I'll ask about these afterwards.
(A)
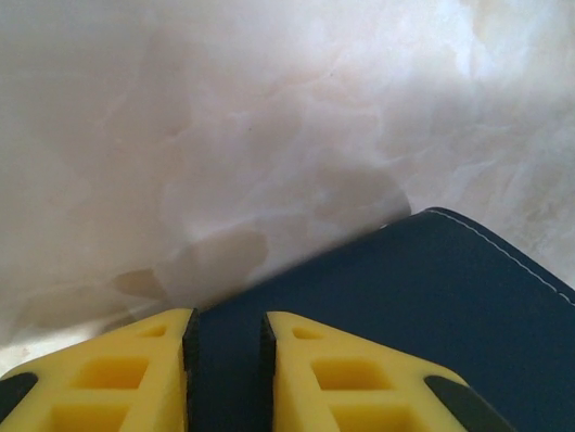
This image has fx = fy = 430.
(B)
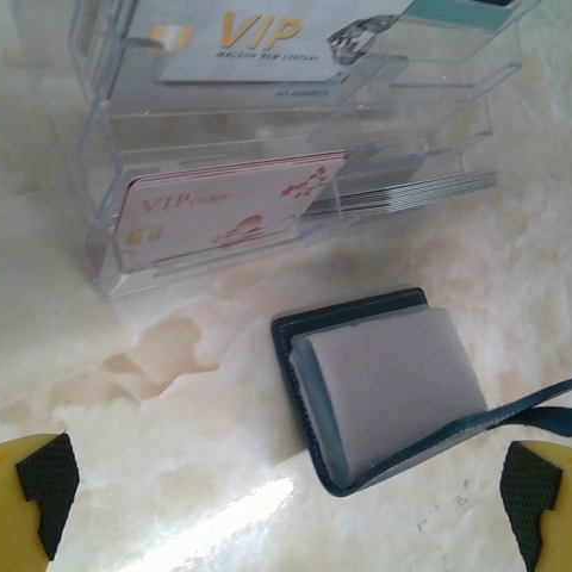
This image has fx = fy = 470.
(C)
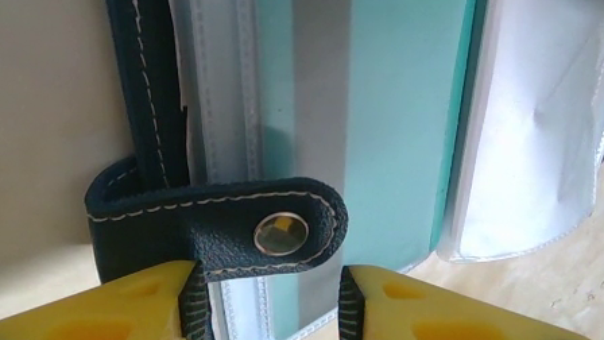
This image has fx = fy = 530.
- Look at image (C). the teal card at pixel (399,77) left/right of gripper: right
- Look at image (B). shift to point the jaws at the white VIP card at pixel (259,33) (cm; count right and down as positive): -0.9, -7.9
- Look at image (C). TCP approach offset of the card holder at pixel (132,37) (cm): 0.6
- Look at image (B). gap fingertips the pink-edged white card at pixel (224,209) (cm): 9.8
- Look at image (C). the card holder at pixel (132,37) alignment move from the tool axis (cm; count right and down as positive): -2.1, -4.5
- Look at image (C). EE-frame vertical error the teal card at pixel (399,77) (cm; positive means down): -2.8
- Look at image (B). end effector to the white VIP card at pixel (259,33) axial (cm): 7.8
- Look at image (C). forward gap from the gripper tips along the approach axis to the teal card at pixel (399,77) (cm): 2.8
